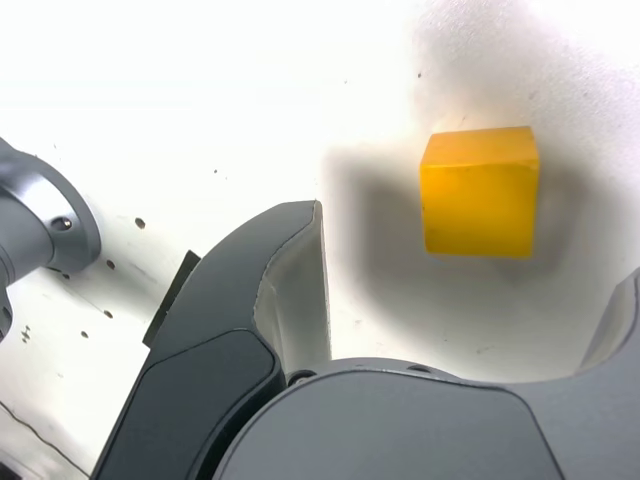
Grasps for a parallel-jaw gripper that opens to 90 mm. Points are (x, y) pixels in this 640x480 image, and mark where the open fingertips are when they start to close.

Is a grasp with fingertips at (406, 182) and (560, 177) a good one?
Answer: Yes

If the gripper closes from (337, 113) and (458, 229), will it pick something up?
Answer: No

